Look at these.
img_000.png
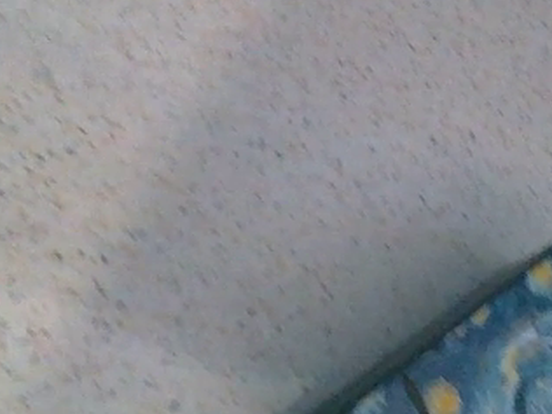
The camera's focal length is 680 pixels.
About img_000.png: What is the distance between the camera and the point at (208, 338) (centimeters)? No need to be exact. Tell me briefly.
28 centimeters, roughly.
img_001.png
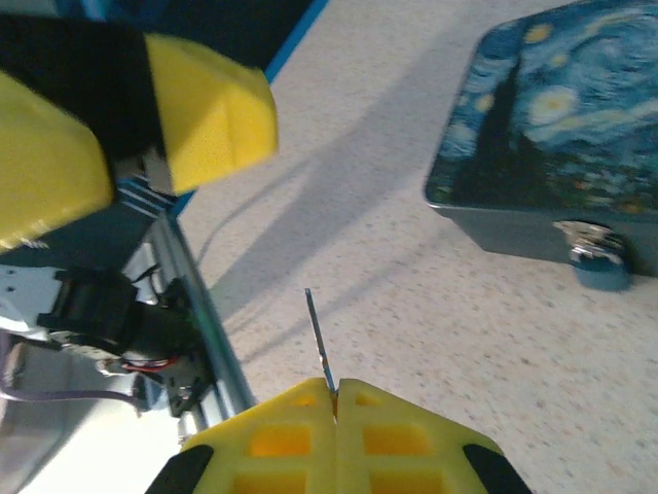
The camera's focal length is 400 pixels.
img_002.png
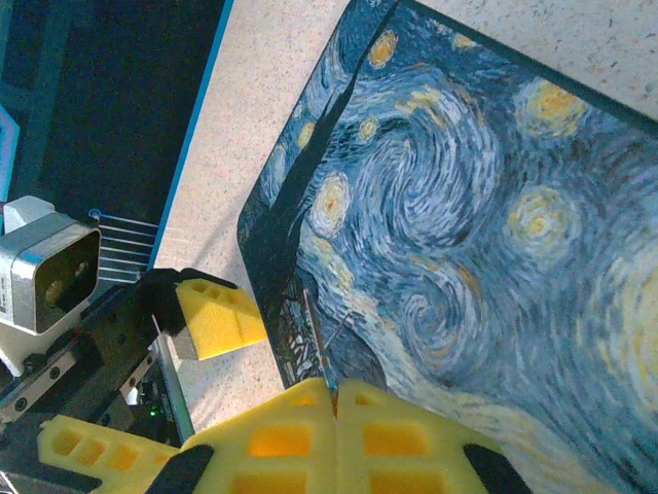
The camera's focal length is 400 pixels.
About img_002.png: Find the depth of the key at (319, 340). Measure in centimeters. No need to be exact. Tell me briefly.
Estimated at 13 centimeters.
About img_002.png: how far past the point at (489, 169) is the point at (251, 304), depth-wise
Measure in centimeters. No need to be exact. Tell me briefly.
Around 16 centimeters, I think.
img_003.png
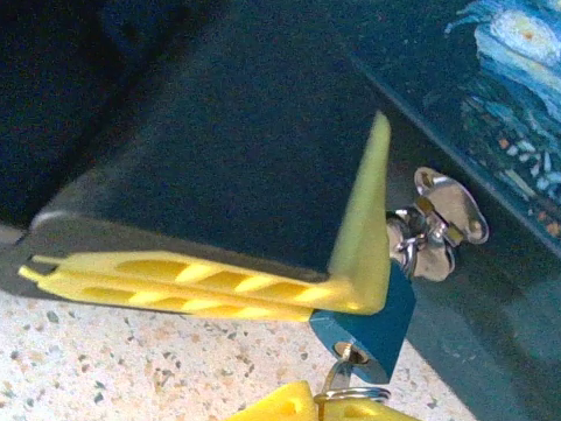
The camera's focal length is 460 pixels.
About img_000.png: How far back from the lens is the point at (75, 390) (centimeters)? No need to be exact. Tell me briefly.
About 25 centimeters.
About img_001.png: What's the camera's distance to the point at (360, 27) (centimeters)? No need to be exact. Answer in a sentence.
The point at (360, 27) sits about 52 centimeters away.
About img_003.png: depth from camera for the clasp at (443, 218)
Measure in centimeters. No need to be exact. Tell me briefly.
Roughly 11 centimeters from the viewpoint.
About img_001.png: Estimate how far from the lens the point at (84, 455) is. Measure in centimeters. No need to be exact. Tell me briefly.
Roughly 57 centimeters from the viewpoint.
